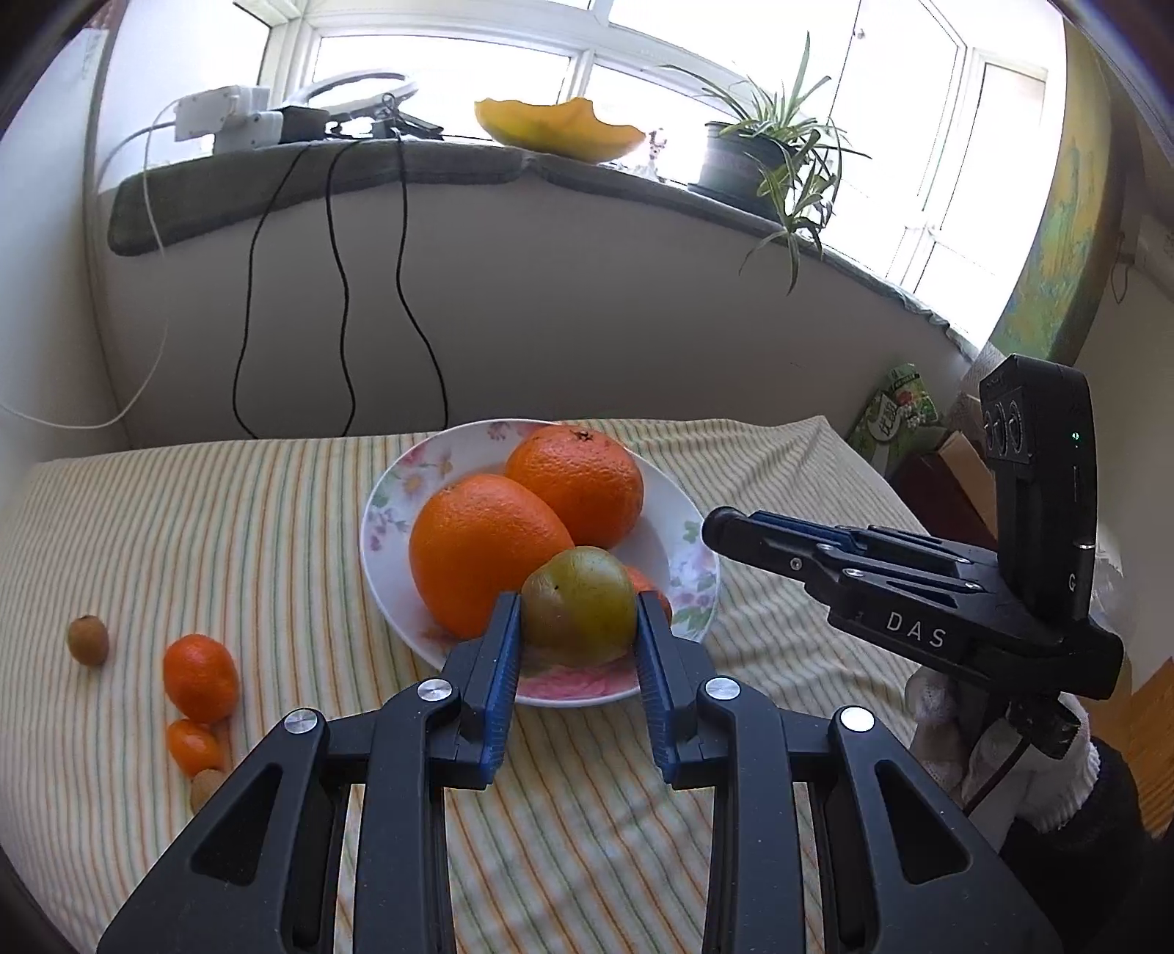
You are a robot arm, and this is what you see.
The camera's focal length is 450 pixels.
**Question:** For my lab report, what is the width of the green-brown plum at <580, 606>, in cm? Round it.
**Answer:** 3 centimetres.

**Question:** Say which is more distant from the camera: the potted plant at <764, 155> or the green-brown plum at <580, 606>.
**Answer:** The potted plant.

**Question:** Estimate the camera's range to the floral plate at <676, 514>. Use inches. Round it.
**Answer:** 10 inches.

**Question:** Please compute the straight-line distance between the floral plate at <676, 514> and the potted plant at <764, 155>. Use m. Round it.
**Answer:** 0.44 metres.

